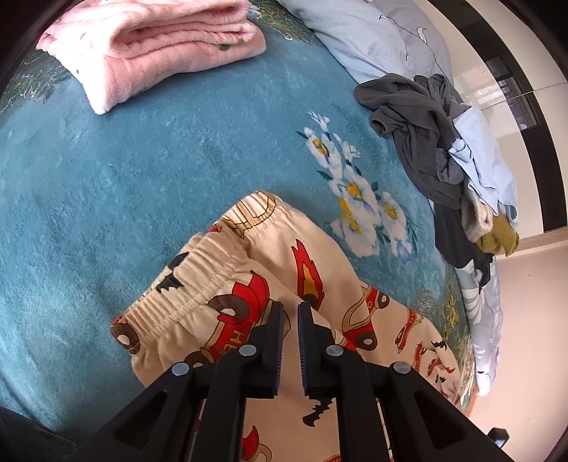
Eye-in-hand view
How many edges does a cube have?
Twelve edges
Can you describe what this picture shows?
A black gripper is over a cream patterned garment with an elastic waistband on a blue floral blanket, with a folded pink cloth and a pile of other clothes nearby.
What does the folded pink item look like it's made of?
It looks like soft, fluffy fabric, such as fleece or terry cloth.
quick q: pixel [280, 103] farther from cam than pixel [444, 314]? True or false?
false
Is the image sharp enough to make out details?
Yes, it is mostly sharp, and the printed patterns on the fabric are easy to see.
